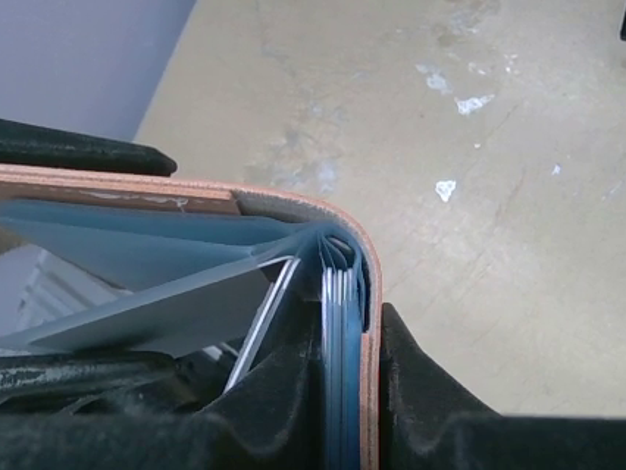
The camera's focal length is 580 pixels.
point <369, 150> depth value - 497 mm
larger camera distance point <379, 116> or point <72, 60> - point <72, 60>
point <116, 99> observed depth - 641 mm
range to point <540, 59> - 437 mm
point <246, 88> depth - 570 mm
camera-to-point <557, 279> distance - 408 mm
